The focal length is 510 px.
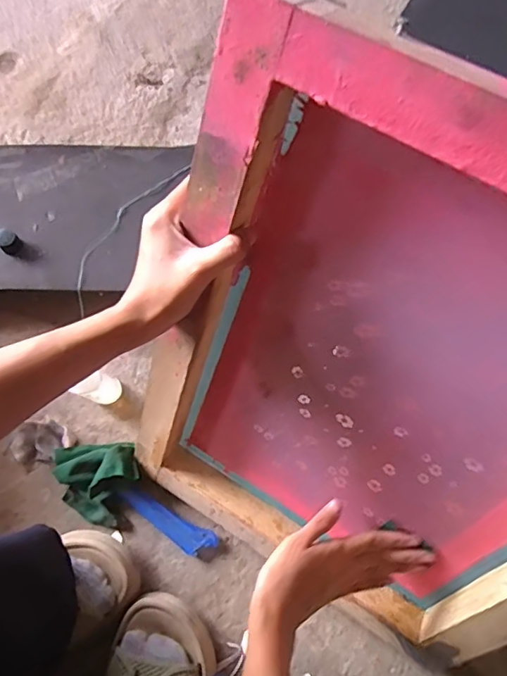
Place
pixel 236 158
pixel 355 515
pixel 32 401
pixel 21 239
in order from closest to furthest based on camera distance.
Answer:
pixel 236 158 → pixel 32 401 → pixel 355 515 → pixel 21 239

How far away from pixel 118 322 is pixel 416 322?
19.6 centimetres

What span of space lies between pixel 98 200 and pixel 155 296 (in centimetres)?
35.2

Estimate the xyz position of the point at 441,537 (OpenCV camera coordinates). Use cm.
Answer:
(16.4, 17.4, 44.2)

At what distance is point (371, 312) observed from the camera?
0.348m

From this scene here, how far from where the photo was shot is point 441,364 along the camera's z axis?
33.8 centimetres

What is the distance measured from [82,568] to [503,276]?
0.473 meters

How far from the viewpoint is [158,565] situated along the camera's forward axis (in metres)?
0.553

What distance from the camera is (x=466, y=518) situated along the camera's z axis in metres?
0.418

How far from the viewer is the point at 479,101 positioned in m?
0.224

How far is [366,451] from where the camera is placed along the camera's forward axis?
430mm

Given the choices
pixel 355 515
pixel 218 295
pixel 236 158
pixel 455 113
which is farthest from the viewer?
pixel 355 515

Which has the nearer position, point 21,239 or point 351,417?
point 351,417

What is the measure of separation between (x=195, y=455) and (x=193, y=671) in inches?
7.97

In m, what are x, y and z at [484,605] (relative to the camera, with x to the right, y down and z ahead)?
(0.189, 0.218, 0.414)

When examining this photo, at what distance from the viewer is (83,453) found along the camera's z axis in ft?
1.870

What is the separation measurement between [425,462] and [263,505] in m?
0.206

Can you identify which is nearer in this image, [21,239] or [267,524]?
[267,524]

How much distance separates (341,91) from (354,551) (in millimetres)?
372

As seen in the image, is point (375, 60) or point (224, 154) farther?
point (224, 154)

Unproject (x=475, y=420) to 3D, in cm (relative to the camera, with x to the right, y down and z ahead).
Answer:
(15.8, 5.8, 36.1)

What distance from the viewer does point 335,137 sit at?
291 mm

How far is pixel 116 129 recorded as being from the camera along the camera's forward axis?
74.3cm
